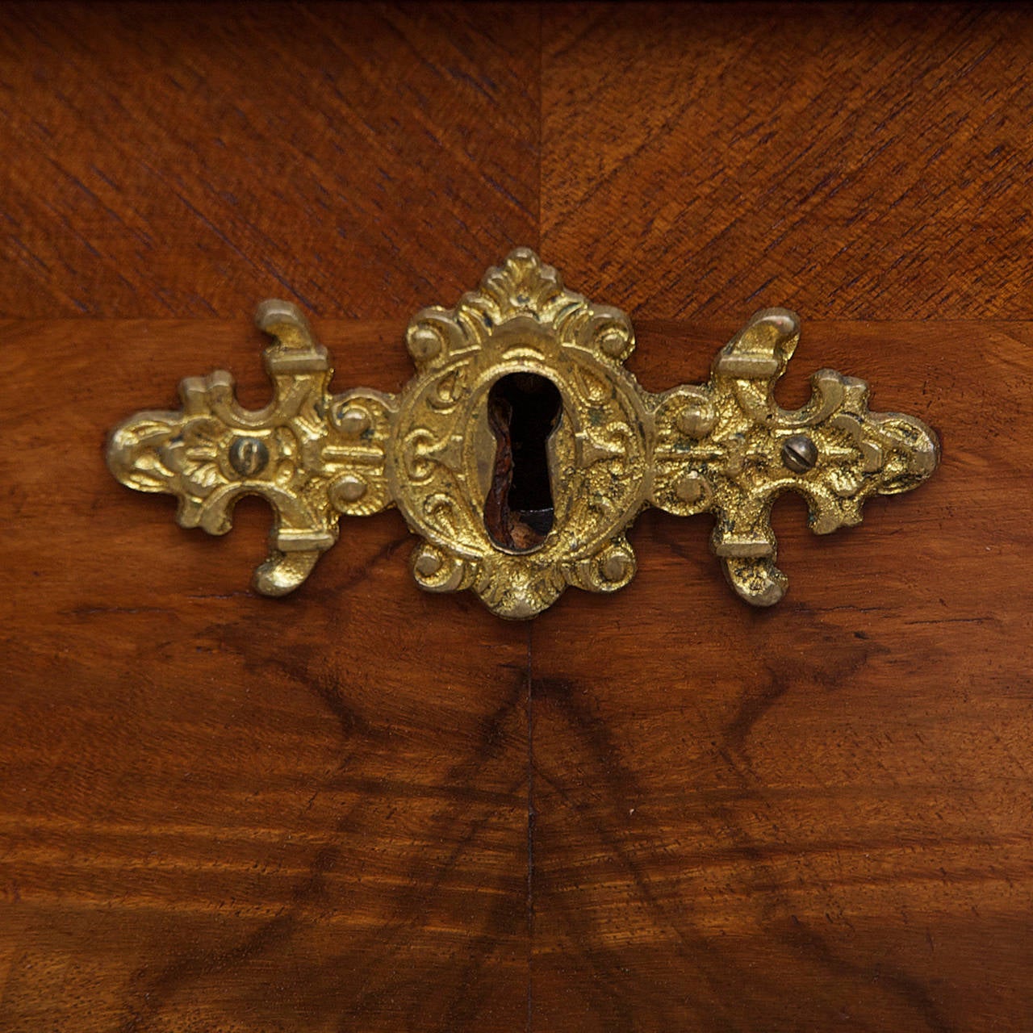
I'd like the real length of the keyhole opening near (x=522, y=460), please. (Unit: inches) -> 0.8 in, roughly.
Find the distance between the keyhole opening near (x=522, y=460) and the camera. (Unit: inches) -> I'd estimate 7.7 in.
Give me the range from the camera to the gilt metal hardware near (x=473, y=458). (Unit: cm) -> Maybe 18.9 cm.
